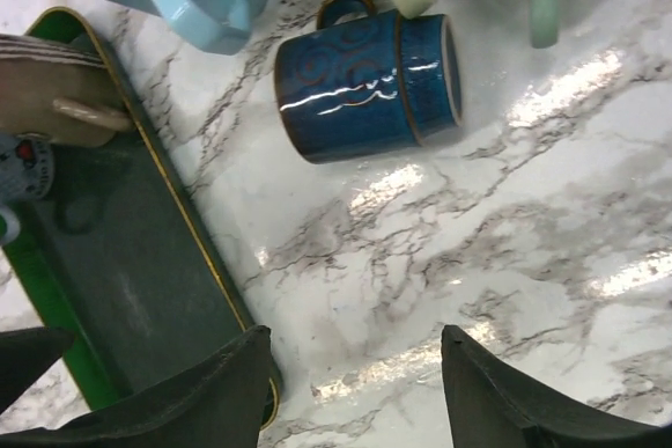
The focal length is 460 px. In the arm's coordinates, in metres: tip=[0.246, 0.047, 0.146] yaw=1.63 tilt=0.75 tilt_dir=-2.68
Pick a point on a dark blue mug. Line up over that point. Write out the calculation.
Dark blue mug: at (368, 85)
Going straight down, the gripper lands at: (440, 270)
Error right in the image ≈ -0.019 m
Error up in the image ≈ 0.093 m
Image right, in the arm's axes = (cos(yaw), sin(yaw)) = (cos(1.63), sin(1.63)) = (-0.059, 0.998)
Image up, in the arm's axes = (-sin(yaw), cos(yaw)) = (-0.998, -0.059)
Move = error right * image right + error up * image up = -0.019 * (-0.059, 0.998) + 0.093 * (-0.998, -0.059) = (-0.092, -0.024) m
New position = tip + move = (0.246, 0.047) + (-0.092, -0.024) = (0.154, 0.023) m
Distance to move = sqrt((-0.092)^2 + (-0.024)^2) = 0.095 m
Lined up already (within 0.02 m)? 0.095 >= 0.02, so no
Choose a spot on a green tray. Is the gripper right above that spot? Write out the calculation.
Green tray: at (127, 272)
Going straight down, the gripper lands at: (440, 270)
Error right in the image ≈ -0.245 m
Error up in the image ≈ -0.014 m
Image right, in the arm's axes = (cos(yaw), sin(yaw)) = (cos(1.63), sin(1.63)) = (-0.059, 0.998)
Image up, in the arm's axes = (-sin(yaw), cos(yaw)) = (-0.998, -0.059)
Move = error right * image right + error up * image up = -0.245 * (-0.059, 0.998) + (-0.014) * (-0.998, -0.059) = (0.028, -0.244) m
New position = tip + move = (0.246, 0.047) + (0.028, -0.244) = (0.274, -0.197) m
Distance to move = sqrt(0.028^2 + (-0.244)^2) = 0.246 m
Lined up (within 0.02 m)? 0.246 >= 0.02, so no
